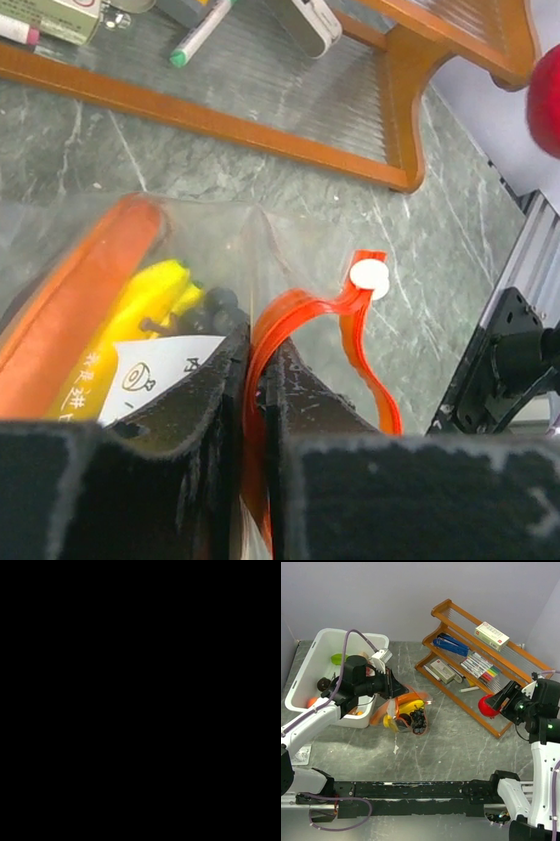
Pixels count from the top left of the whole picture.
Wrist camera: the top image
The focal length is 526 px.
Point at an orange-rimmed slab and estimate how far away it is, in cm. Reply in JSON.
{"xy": [72, 307], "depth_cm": 22.2}
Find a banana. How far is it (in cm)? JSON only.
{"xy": [147, 309], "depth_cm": 24.1}
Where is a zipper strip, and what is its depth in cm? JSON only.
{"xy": [284, 310], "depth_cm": 14.1}
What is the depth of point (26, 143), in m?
0.349
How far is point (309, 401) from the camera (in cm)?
8.9
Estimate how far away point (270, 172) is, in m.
0.463
